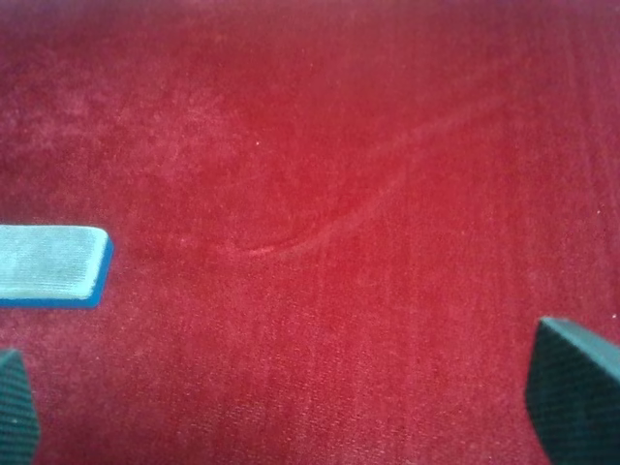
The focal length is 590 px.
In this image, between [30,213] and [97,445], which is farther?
[30,213]

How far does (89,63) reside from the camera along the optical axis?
0.548 meters

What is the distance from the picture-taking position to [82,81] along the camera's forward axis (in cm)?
53.4

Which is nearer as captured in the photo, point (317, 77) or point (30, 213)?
point (30, 213)

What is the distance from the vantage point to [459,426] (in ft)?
1.150

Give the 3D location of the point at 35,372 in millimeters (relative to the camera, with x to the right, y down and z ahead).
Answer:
(-180, 82, 385)

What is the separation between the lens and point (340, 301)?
0.399m

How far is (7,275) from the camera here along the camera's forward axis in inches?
15.90

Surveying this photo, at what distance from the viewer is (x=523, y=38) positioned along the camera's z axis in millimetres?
531

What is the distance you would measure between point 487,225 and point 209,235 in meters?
0.201

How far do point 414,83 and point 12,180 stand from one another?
33.7 centimetres

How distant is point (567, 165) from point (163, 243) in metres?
0.307

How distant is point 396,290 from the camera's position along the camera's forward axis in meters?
0.402

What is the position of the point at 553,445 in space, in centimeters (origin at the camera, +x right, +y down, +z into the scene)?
(4.4, 3.7, 11.2)

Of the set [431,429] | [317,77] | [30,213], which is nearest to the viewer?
[431,429]

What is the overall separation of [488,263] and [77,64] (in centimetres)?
40.5

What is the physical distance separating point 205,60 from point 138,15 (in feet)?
0.328

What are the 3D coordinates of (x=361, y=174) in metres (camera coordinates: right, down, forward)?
(0.035, -0.054, 0.458)

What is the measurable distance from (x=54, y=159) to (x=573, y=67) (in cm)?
43.7

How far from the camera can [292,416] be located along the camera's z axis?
1.177 ft

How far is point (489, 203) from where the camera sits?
437 mm

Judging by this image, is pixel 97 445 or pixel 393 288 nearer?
pixel 97 445

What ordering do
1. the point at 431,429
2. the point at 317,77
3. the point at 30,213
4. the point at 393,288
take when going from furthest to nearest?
1. the point at 317,77
2. the point at 30,213
3. the point at 393,288
4. the point at 431,429
